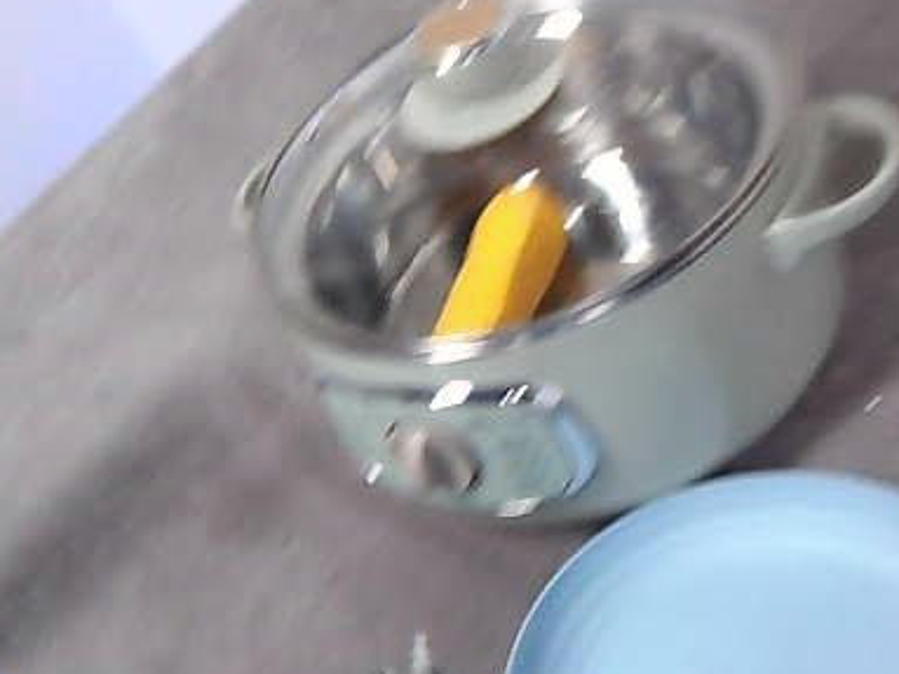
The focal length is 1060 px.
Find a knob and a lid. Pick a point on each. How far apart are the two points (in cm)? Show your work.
Knob: at (437, 461), depth ≈ 43.0 cm
Lid: at (637, 88), depth ≈ 49.6 cm
Difference across the image ≈ 20.0 cm
Depth difference = 49.6 − 43.0 = 6.6 cm
Distance = √(difference across the image² + depth difference²) = √(20.0² + 6.6²) = 21.1 cm
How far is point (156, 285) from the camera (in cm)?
74.8
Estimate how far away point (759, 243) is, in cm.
38.8
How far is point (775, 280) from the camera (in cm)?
40.3
